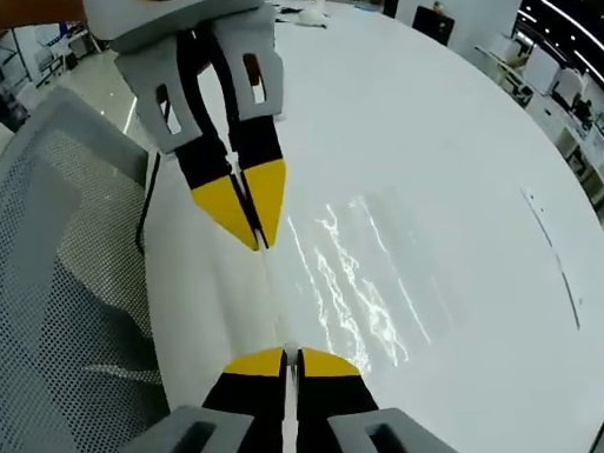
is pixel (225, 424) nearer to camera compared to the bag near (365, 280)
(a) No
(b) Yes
(b)
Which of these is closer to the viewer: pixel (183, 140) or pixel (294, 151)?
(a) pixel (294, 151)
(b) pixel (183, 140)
(b)
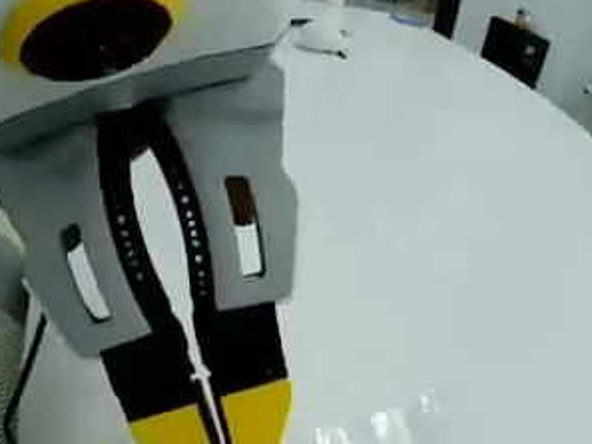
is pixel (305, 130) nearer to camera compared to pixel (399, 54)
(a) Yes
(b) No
(a)
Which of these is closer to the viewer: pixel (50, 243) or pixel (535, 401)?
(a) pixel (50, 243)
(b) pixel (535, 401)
(a)
